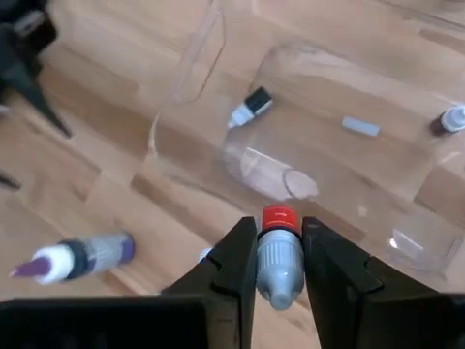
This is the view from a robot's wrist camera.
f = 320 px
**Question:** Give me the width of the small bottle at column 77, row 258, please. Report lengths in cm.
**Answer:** approx. 3.2 cm

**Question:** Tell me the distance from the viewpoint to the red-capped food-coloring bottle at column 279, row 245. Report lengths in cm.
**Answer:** approx. 9.1 cm

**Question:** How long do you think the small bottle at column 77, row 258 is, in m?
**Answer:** approx. 0.112 m

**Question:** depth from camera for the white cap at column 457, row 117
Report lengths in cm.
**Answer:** approx. 22.8 cm

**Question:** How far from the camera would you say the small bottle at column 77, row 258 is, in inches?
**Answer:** approx. 10.1 in

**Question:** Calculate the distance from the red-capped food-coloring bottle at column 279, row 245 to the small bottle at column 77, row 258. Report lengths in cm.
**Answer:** approx. 23.0 cm

